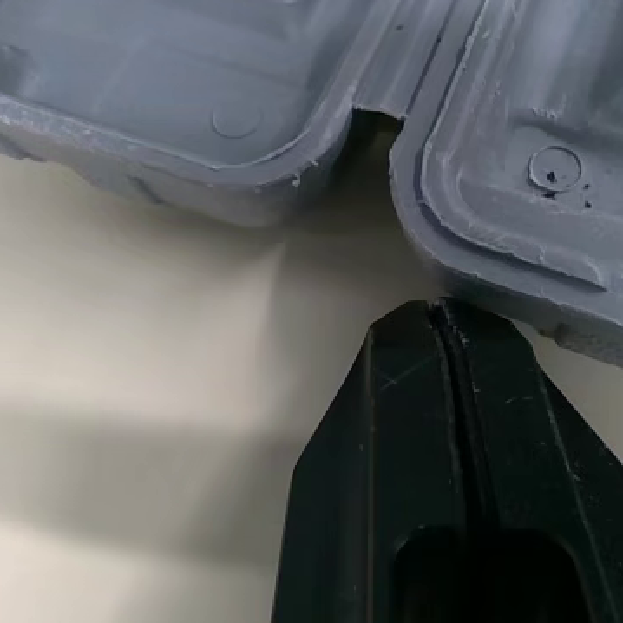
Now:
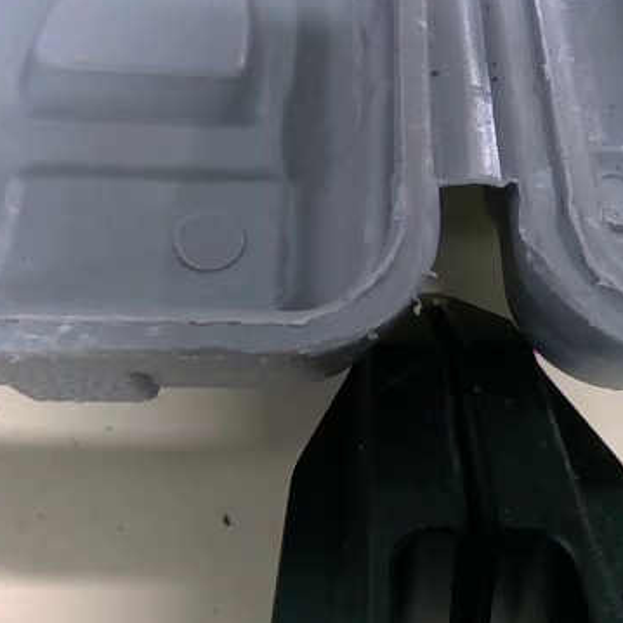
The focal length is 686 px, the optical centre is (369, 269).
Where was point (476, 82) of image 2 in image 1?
moved
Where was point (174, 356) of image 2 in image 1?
moved
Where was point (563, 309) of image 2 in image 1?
moved
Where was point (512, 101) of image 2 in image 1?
moved
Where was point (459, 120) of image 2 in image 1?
moved
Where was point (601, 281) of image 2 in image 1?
moved
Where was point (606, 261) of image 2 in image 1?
moved
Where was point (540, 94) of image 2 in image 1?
moved
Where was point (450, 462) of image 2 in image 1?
on the gripper
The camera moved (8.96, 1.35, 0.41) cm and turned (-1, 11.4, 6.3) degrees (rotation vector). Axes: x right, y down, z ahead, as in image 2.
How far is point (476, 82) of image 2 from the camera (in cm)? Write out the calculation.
Match in image 1: it moved, so can't triangulate
Estimated depth ≈ 8.1 cm
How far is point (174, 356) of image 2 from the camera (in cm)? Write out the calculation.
Match in image 1: it moved, so can't triangulate
Estimated depth ≈ 6.5 cm
